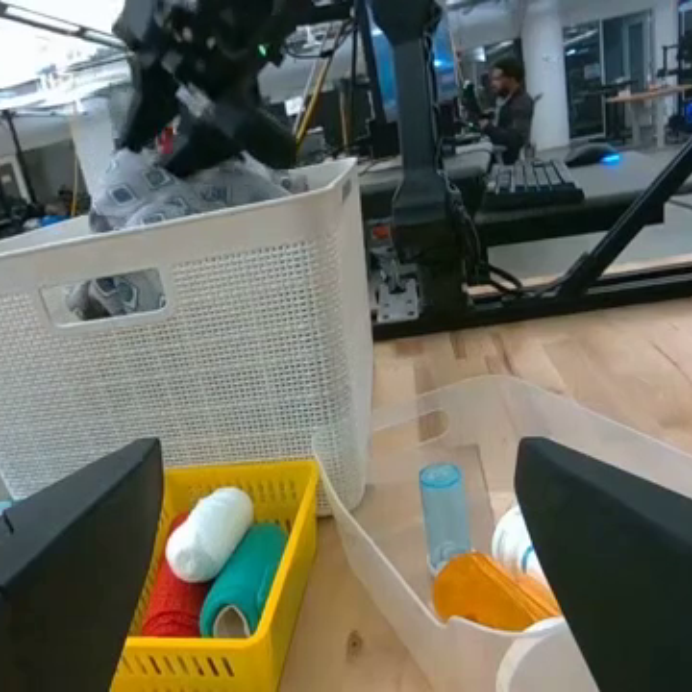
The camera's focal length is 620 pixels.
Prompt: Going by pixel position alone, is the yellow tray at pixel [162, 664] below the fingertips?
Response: Yep.

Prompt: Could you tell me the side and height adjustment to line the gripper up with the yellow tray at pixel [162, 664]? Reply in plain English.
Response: 6.6cm to the left and 17.2cm down in the end effector's frame.

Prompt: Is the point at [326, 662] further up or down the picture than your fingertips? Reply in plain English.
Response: The point at [326, 662] is further down in the picture.

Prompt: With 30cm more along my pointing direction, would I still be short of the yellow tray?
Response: Nope.

